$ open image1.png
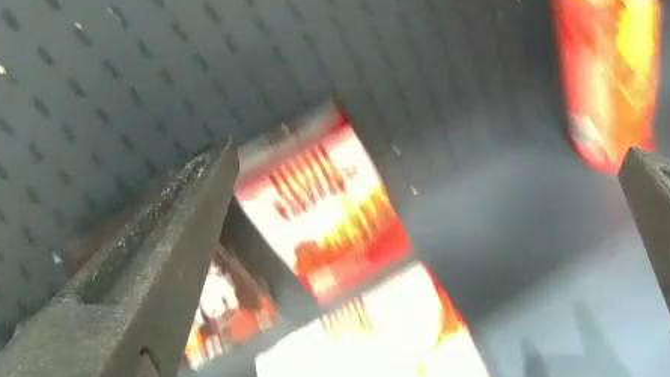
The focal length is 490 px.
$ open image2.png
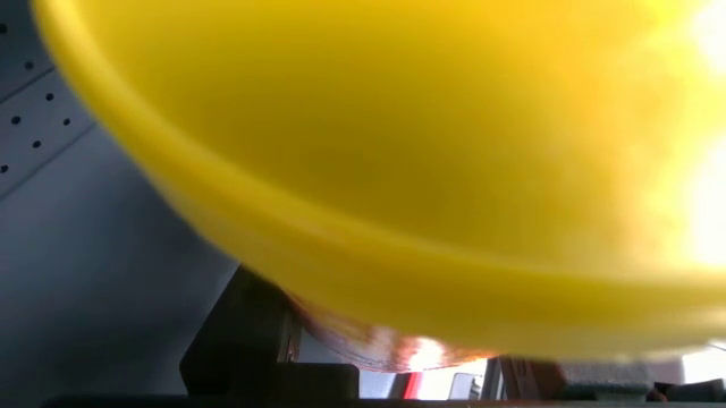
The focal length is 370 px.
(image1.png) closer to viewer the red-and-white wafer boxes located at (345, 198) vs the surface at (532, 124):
the red-and-white wafer boxes located at (345, 198)
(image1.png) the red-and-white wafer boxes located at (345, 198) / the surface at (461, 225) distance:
12 cm
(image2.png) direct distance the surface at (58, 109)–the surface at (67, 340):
16 cm
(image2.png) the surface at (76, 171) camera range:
26 cm
